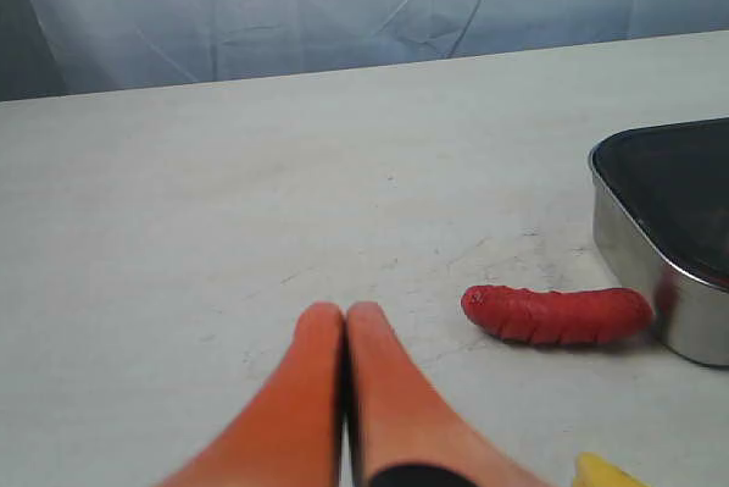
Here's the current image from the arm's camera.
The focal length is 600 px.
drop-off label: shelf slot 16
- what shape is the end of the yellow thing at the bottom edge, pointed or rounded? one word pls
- Rounded
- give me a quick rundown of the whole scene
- Two orange gripper fingers reach in from the bottom over a pale, lightly scuffed tabletop. A red sausage-like item lies next to a metal container with a dark top on the right, and part of something yellow shows at the bottom edge. Behind the table there's a bluish-grey sheet.
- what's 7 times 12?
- it's 84
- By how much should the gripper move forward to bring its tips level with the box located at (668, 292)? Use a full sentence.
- The remaining forward travel before the fingers are even with the box located at (668, 292) is 170 mm.
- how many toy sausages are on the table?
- just one
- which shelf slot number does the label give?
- The label gives shelf slot 16.
